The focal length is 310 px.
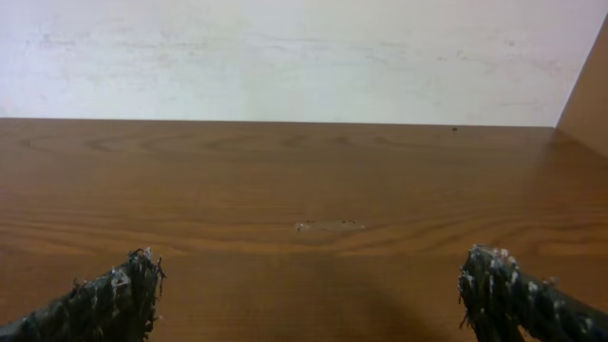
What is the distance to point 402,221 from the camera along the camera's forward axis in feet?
1.22

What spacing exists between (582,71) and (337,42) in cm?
47.2

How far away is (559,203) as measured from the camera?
16.32 inches

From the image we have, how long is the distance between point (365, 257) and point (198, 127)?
1.307ft

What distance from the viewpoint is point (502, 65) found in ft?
1.88

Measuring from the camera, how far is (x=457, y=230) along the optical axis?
363 millimetres

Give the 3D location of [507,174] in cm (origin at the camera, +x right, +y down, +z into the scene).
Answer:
(32.1, 0.7, 47.5)

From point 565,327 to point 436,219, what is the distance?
341 millimetres

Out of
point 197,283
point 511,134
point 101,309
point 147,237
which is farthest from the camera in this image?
point 511,134

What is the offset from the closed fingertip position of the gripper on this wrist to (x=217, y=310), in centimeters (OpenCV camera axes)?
(-7.2, 8.6, 17.0)

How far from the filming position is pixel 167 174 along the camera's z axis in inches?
17.30

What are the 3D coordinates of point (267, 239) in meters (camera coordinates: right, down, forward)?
(-0.037, 0.077, 0.339)

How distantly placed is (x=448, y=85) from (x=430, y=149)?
0.15 meters

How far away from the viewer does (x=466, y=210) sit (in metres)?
0.40

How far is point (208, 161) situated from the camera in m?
0.47

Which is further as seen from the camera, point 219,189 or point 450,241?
point 219,189

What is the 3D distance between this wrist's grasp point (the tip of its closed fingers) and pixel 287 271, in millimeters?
219

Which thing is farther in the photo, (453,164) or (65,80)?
(65,80)

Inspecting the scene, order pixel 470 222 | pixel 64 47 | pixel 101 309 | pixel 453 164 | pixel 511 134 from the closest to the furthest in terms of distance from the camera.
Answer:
pixel 101 309 < pixel 470 222 < pixel 453 164 < pixel 64 47 < pixel 511 134

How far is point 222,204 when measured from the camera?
38.8 centimetres

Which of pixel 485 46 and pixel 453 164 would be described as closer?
pixel 453 164

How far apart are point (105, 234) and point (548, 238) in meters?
0.50

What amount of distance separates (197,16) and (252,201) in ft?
1.10

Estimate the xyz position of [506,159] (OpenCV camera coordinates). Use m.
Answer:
(0.347, -0.018, 0.516)

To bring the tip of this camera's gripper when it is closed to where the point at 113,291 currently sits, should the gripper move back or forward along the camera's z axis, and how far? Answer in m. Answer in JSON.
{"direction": "back", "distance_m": 0.020}

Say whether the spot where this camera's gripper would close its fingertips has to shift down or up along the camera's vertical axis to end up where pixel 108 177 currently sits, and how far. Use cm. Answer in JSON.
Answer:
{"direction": "up", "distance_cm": 2.4}

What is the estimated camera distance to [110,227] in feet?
1.13
